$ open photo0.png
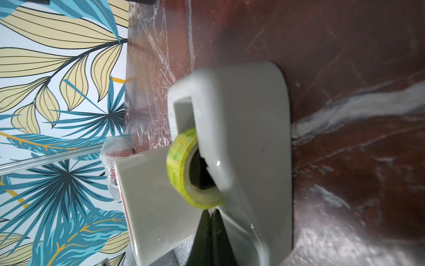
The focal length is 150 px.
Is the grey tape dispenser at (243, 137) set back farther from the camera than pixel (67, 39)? no
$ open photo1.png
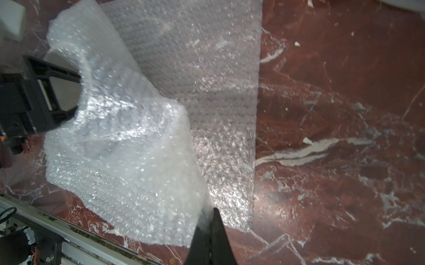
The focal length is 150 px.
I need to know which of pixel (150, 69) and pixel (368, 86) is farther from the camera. Pixel (150, 69) is farther.
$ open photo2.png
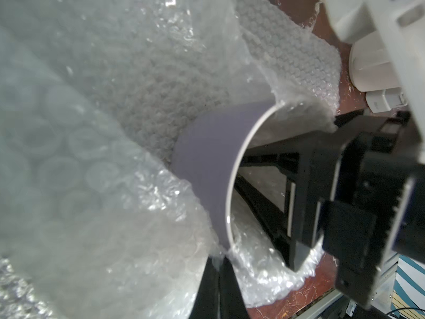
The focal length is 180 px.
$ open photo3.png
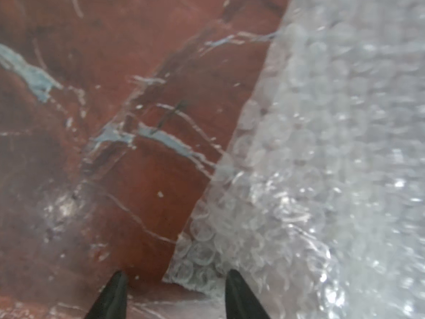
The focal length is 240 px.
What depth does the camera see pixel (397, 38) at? I'd say 9.8 cm.
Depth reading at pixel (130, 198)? Approximately 9.1 cm.
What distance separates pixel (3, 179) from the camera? About 8.1 cm.
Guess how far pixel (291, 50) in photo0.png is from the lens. Approximately 7.9 cm.
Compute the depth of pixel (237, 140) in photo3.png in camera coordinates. That's 9.4 cm.
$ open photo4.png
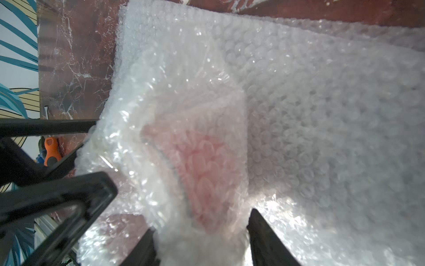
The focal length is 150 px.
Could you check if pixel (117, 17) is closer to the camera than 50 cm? yes
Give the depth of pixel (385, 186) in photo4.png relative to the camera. 9.9 cm, roughly.
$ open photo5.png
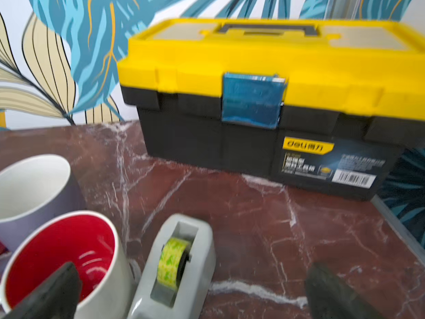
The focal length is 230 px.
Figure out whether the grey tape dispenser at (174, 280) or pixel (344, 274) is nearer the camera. The closer one is the grey tape dispenser at (174, 280).
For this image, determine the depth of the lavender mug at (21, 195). Around 25.0 cm.
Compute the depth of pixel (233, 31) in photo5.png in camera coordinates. The camera is 29.6 cm from pixel (233, 31) in photo5.png.
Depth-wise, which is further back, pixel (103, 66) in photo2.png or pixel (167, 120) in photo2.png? Pixel (167, 120) in photo2.png, it's more distant.
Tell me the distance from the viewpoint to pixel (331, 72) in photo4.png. Around 10.9 cm.
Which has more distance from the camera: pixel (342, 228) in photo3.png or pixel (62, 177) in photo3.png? The farther one is pixel (342, 228) in photo3.png.
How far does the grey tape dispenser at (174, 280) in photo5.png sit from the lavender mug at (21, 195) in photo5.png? About 20.3 cm apart.
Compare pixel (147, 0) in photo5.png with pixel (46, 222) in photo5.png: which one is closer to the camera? Pixel (46, 222) in photo5.png is the nearer one.
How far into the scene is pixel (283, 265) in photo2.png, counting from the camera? Roughly 10.0 cm.
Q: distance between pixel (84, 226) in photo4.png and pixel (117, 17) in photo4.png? Approximately 28.3 cm.
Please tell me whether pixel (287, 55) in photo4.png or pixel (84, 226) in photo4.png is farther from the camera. I think pixel (287, 55) in photo4.png.
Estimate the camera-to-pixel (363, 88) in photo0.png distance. Around 6.1 cm.
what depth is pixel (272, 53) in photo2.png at Depth: 18.6 cm.
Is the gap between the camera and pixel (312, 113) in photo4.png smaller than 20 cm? yes
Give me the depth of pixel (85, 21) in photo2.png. I'd estimate 11.0 cm.
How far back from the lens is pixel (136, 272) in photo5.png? Depth: 25.1 cm.
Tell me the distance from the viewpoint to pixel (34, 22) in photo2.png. Roughly 10.0 cm.
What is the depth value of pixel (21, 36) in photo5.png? Estimated at 37.0 cm.
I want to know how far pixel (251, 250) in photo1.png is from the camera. Roughly 18.3 cm from the viewpoint.
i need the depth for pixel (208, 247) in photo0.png The camera is 6.7 cm from pixel (208, 247) in photo0.png.
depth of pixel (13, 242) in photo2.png About 10.9 cm.
